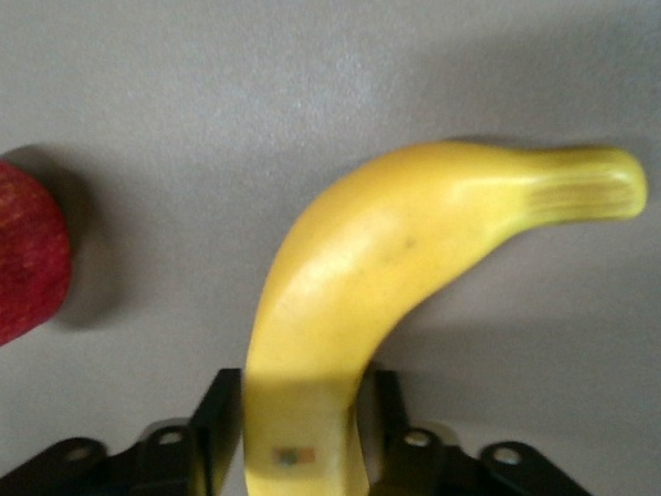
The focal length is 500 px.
Q1. Which way should the end effector shift to line up with the banana at (x=371, y=285), left or right? Tell me briefly.
A1. Hmm, right.

Q2. I want to know how far the banana at (x=371, y=285) is from the camera. I need it in mm. Tell me briefly.
A2. Depth: 115 millimetres.

Q3. I'd like to know the vertical offset, gripper frame, from my fingers' line to the banana at (x=371, y=285). I need it in mm. Answer in a sentence.
A3. Jog 53 millimetres up.

